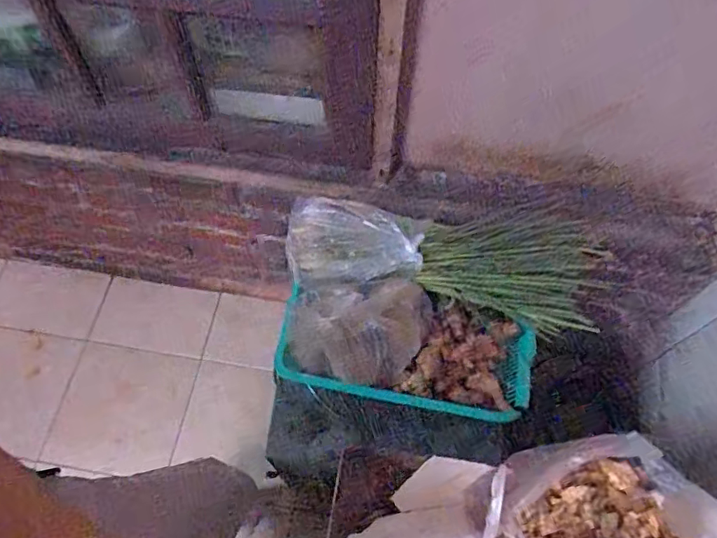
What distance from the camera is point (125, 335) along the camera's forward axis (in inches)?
54.53

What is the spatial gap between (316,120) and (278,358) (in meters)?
0.40

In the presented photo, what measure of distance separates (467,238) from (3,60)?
2.629 ft

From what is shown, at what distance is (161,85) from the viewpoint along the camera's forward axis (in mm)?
905

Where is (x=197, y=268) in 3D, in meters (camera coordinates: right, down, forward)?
(-0.399, -0.001, 1.337)

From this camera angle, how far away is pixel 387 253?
0.86 m

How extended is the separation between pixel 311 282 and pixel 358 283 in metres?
0.08

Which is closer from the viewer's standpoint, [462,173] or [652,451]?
[652,451]

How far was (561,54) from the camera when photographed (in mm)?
904

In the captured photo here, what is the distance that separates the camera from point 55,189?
1128 millimetres

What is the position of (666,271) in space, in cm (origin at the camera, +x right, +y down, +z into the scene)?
(59.2, 0.5, 106.4)

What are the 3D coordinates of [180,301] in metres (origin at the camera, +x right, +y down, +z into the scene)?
(-0.472, 0.088, 1.429)

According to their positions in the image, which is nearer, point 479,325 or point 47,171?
point 479,325

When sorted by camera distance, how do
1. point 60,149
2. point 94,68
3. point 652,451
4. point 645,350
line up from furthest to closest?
1. point 645,350
2. point 60,149
3. point 94,68
4. point 652,451

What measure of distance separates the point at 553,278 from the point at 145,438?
3.363 feet

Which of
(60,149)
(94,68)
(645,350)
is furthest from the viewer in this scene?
(645,350)

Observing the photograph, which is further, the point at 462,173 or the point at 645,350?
the point at 645,350

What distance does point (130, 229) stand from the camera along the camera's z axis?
120.0 centimetres

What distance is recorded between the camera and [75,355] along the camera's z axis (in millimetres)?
1368

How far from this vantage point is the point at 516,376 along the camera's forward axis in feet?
2.84

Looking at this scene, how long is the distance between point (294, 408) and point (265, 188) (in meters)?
0.42

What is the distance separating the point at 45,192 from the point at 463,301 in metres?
0.90

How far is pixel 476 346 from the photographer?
883 mm
